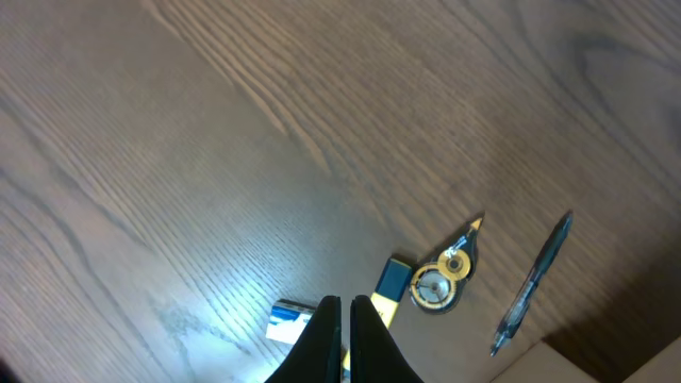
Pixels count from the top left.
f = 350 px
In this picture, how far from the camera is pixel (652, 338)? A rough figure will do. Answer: 30 cm
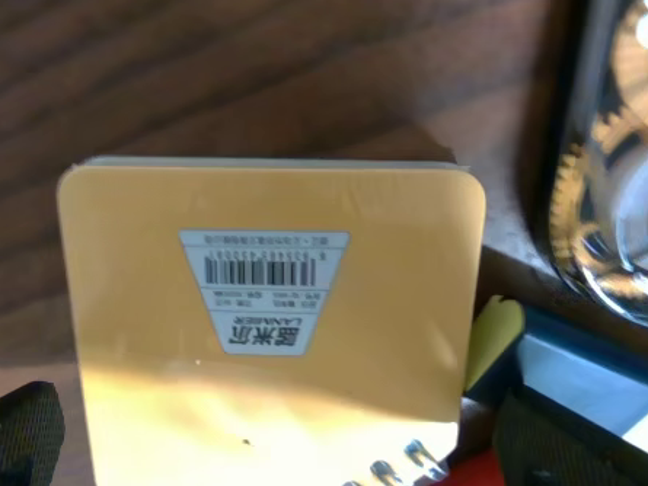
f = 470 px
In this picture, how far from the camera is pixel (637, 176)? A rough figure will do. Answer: 9 cm
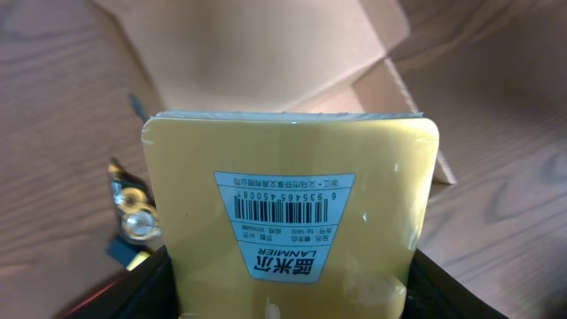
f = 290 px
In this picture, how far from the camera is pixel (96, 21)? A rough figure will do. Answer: 33 cm
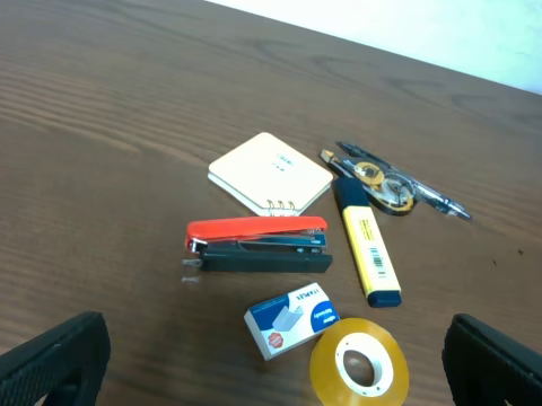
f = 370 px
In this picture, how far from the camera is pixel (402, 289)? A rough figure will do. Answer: 27 cm
